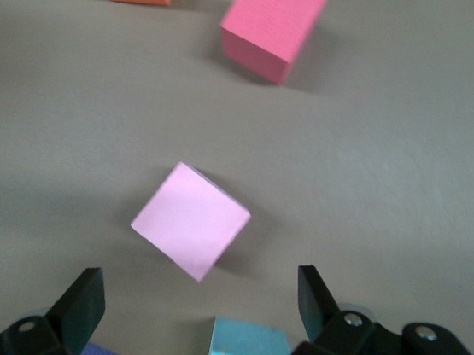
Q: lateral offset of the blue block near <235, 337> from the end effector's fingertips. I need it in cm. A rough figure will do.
2 cm right or so.
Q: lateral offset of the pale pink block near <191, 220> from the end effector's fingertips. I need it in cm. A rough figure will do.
1 cm left or so.
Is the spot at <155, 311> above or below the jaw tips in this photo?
In the photo, the spot at <155, 311> is below the jaw tips.
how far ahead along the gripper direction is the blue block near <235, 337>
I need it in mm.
Close to 75 mm.
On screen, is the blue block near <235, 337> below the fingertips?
Yes.
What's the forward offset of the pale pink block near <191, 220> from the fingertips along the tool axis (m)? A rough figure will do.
Still 0.07 m.
